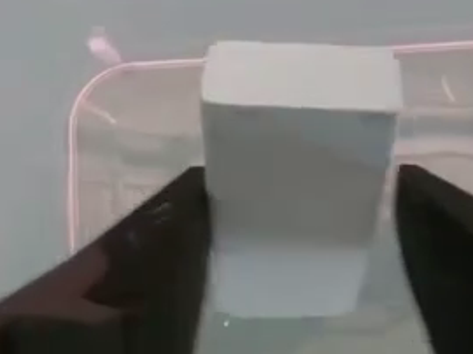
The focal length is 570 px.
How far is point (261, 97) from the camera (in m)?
0.089
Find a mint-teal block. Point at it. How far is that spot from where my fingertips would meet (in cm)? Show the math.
Where the fingertips would meet: pixel (302, 199), depth ≈ 11.0 cm
Mint-teal block: pixel (296, 174), depth ≈ 9.7 cm
Forward = object depth - fingertip depth = 9.7 - 11.0 = -1.3 cm
Right of the fingertips ≈ -0.2 cm
Down from the fingertips ≈ -0.6 cm
Total distance = √(forward² + right² + down²) = √((-1.3)² + (-0.2)² + (-0.6)²) = 1.4 cm
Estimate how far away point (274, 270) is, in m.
0.115
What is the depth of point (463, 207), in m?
0.085
